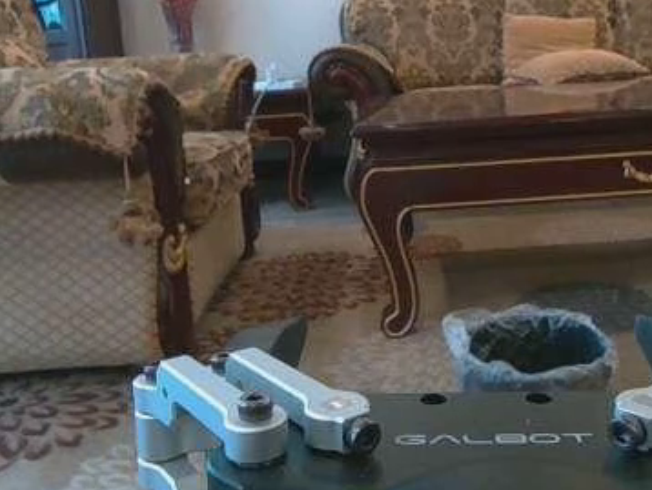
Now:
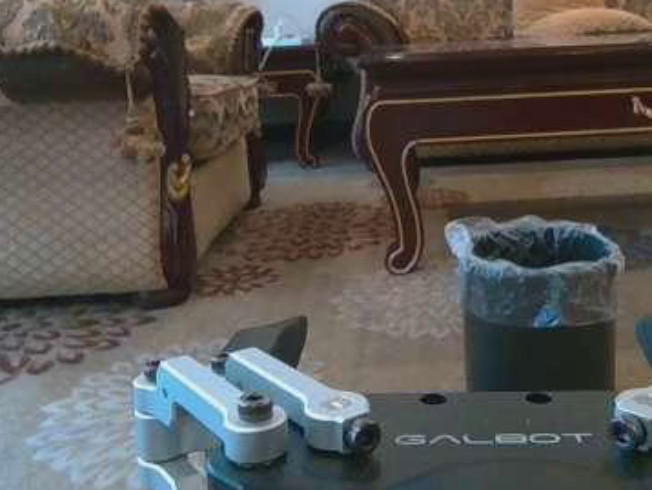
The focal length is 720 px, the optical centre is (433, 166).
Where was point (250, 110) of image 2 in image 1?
[244, 167]
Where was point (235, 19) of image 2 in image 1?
[229, 73]
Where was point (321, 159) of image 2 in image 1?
[314, 199]
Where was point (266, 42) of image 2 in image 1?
[259, 87]
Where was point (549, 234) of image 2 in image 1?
[543, 322]
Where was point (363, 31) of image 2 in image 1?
[354, 75]
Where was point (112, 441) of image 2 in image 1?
out of view
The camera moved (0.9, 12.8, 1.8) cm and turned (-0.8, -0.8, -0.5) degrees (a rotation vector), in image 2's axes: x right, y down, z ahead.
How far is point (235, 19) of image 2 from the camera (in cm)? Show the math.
Same point in image 1: (229, 73)
Lens distortion: small
Corrected for the turn = (229, 73) rotated by (0.8, 0.8, 0.5) degrees = (240, 61)
Disparity in y = 61 − 19 = 42 px
Pixels from centre = 61 − 166 = -105 px
Depth = (focal length × move down − pixels from centre × move ahead) ÷ disparity = (720 × 12.8 − (-105) × 1.8) ÷ 42 = (9216 − (-189)) ÷ 42 = 9405 ÷ 42 = 223.9 cm
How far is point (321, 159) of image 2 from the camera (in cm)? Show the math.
Same point in image 1: (314, 199)
Lens distortion: small
Corrected for the turn = (314, 199) rotated by (0.8, 0.8, 0.5) degrees = (324, 188)
Disparity in y = 188 − 159 = 29 px
Pixels from centre = 188 − 166 = 22 px
Depth = (focal length × move down − pixels from centre × move ahead) ÷ disparity = (720 × 12.8 − 22 × 1.8) ÷ 29 = (9216 − 39.6) ÷ 29 = 9176.4 ÷ 29 = 316.4 cm
